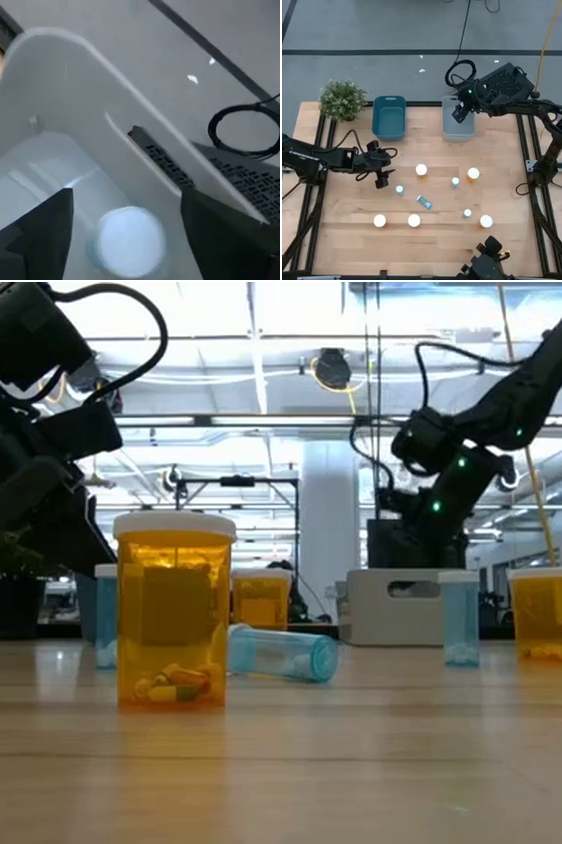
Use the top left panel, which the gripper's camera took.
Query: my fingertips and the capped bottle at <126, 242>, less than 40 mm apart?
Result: Yes.
